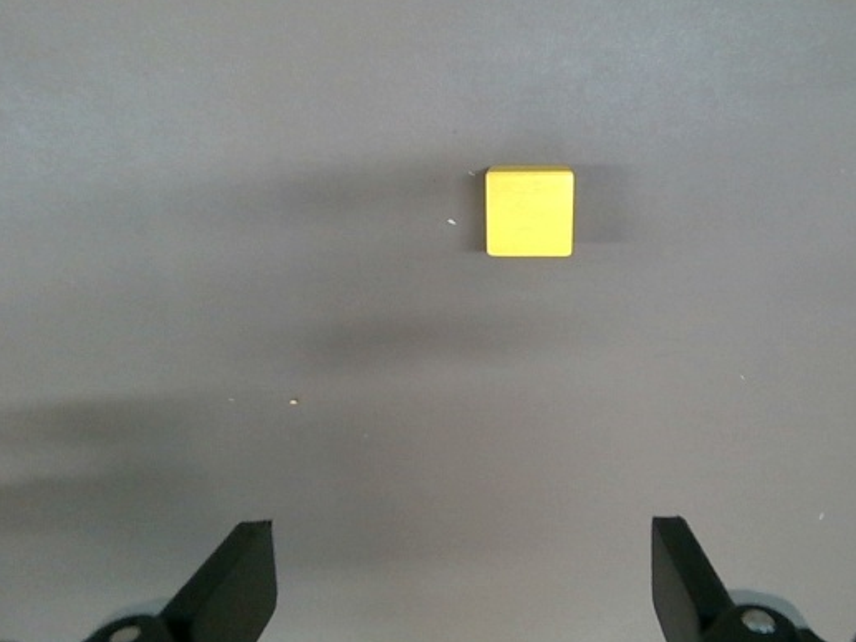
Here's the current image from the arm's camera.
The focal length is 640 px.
whats the distance to the yellow block @ <530, 214> from the gripper fingers
a) 9.3 in
b) 20.0 in
c) 43.2 in
d) 4.3 in
=> a
